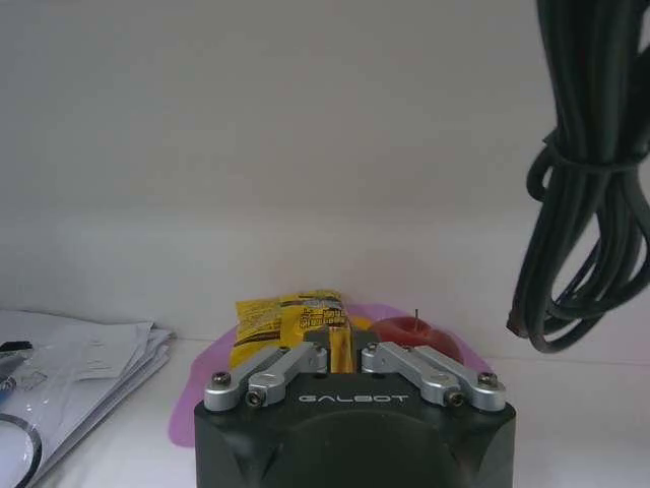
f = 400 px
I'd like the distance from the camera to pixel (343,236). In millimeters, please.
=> 378 mm
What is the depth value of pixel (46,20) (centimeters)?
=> 33.8 cm
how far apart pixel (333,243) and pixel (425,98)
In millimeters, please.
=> 151 mm
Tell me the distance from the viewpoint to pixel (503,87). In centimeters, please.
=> 30.8 cm
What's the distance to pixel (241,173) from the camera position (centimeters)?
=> 36.9 cm
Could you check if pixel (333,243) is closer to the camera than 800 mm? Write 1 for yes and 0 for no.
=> 1
